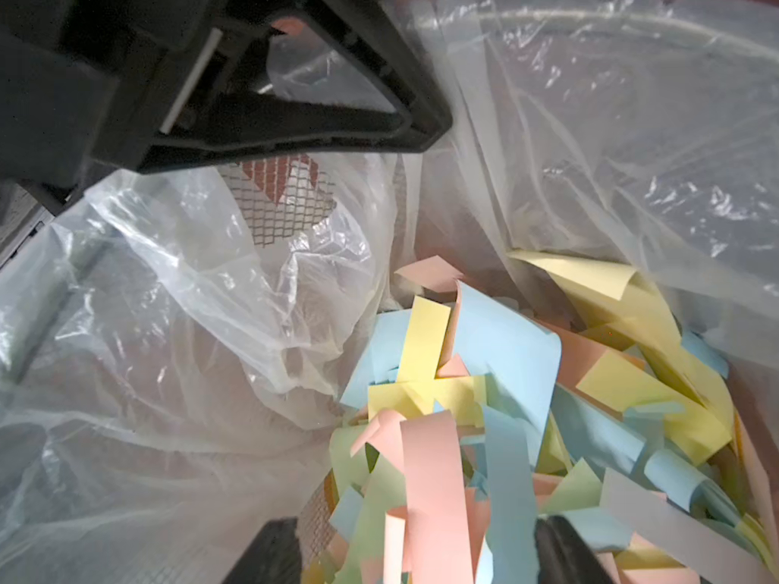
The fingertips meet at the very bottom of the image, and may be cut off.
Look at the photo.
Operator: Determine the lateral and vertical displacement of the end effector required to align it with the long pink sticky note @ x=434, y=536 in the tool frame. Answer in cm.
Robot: Shift 0.4 cm right and 5.8 cm down.
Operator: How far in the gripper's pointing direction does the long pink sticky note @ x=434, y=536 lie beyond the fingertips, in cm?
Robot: About 4.6 cm, forward only.
